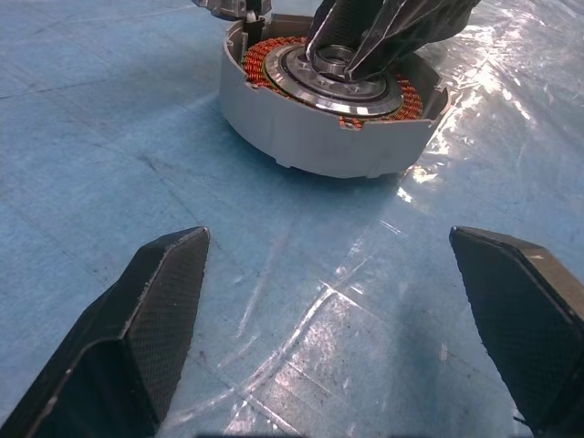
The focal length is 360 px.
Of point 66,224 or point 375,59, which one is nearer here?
point 66,224

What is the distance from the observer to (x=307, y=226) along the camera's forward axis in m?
0.13

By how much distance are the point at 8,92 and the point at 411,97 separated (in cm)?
16.7

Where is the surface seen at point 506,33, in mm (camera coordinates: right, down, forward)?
(200, -174, 339)

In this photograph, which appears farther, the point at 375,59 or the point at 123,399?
the point at 375,59

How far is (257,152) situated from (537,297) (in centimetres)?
11.1

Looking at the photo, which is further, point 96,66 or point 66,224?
point 96,66

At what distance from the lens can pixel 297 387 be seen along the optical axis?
0.298ft

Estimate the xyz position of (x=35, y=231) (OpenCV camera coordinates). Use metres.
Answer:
(-0.077, 0.004, 0.105)

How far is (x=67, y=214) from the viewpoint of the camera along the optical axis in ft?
0.36

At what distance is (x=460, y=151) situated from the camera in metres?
0.18

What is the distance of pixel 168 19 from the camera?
220mm

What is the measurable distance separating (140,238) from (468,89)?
0.22 meters

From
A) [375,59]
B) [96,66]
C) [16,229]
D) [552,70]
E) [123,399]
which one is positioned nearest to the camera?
[123,399]

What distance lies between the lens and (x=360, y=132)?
0.398 feet

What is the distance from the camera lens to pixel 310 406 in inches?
3.49

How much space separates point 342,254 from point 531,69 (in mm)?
266

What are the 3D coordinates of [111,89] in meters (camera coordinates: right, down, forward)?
(-0.082, -0.056, 0.159)

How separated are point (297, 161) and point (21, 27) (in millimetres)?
165

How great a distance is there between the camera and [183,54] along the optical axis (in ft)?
0.64

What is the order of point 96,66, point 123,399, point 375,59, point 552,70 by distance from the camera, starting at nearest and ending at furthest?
point 123,399, point 375,59, point 96,66, point 552,70

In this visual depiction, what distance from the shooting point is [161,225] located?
0.12m

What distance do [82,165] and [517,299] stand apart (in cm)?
13.6
